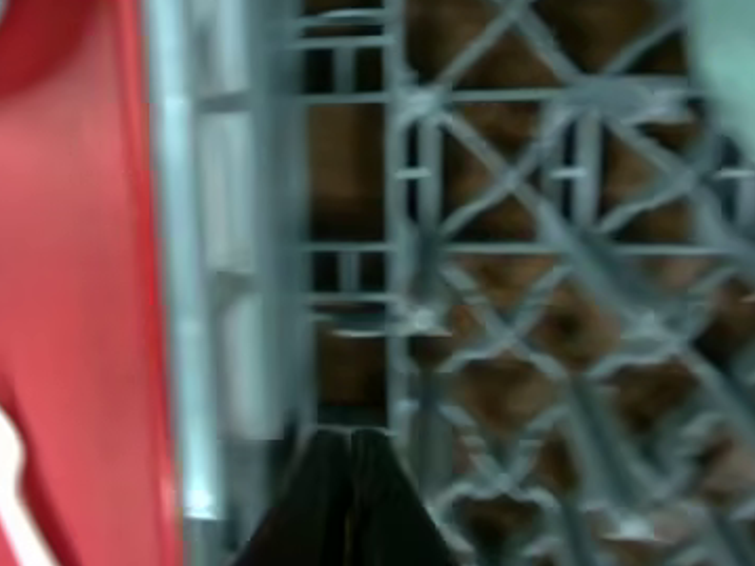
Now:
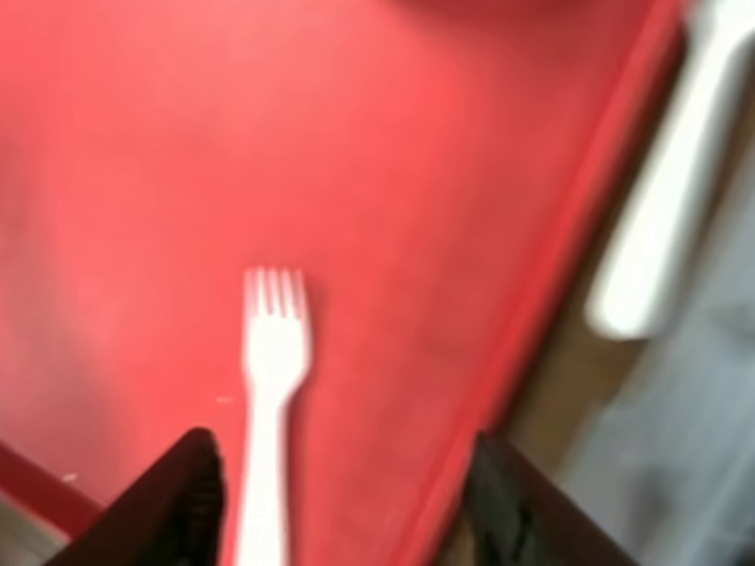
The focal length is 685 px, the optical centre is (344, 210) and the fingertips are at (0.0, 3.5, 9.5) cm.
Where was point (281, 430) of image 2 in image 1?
[25, 509]
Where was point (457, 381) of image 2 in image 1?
[143, 401]
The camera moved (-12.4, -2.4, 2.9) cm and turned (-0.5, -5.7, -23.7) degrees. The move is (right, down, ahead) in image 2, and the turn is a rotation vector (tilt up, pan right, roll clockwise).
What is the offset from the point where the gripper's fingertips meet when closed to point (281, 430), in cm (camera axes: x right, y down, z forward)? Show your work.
In image 1: (25, 509)
Lens distortion: small
With the camera's turn undone = (25, 509) rotated by (0.5, 5.7, 23.7) degrees = (18, 356)
Disparity in x = 18 - 281 = -263 px
Pixels from centre = 18 - 344 = -326 px
Depth = (focal length × move right - pixels from centre × move ahead) / disparity = (685 × (-12.4) - (-326) × 2.9) / (-263) = (-8494 - (-945.4)) / (-263) = -7548.6 / (-263) = 28.7 cm
Right of the camera = (x - centre x) × depth / focal length = (281 - 344) × 28.7 / 685 = -2.6 cm
Down from the camera = (y - centre y) × depth / focal length = (430 - 210) × 28.7 / 685 = 9.2 cm
From the fingertips = (right, down, depth) - fingertips = (-2.6, 9.2, 28.7) - (0.0, 3.5, 9.5) = (-2.6, 5.7, 19.2) cm
Between the fingers? no
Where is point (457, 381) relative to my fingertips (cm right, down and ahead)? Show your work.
In image 1: (143, 401)
Lens distortion: small
With the camera's turn undone = (143, 401) rotated by (0.5, 5.7, 23.7) degrees = (157, 309)
Disparity in x = 157 - 457 = -300 px
Pixels from centre = 157 - 344 = -187 px
Depth = (focal length × move right - pixels from centre × move ahead) / disparity = (685 × (-12.4) - (-187) × 2.9) / (-300) = (-8494 - (-542.3)) / (-300) = -7951.7 / (-300) = 26.5 cm
Right of the camera = (x - centre x) × depth / focal length = (457 - 344) × 26.5 / 685 = 4.4 cm
Down from the camera = (y - centre y) × depth / focal length = (381 - 210) × 26.5 / 685 = 6.6 cm
From the fingertips = (right, down, depth) - fingertips = (4.4, 6.6, 26.5) - (0.0, 3.5, 9.5) = (4.4, 3.1, 17.0) cm
Between the fingers? no
